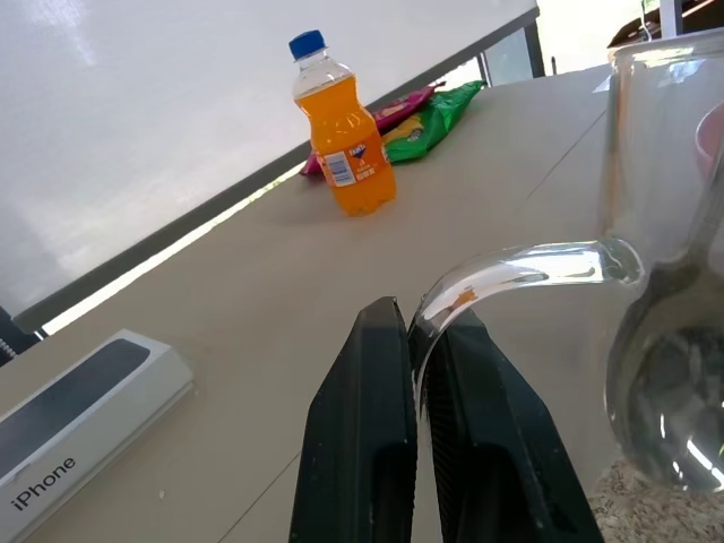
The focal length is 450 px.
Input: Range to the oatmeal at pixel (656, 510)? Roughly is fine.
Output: Approx. 0.13 m
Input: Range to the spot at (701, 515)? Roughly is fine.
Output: Approx. 0.12 m
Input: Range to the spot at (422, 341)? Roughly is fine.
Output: Approx. 0.08 m
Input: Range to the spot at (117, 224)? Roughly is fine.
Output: Approx. 0.63 m
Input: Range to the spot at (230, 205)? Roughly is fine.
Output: Approx. 0.72 m
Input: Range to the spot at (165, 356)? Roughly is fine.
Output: Approx. 0.27 m
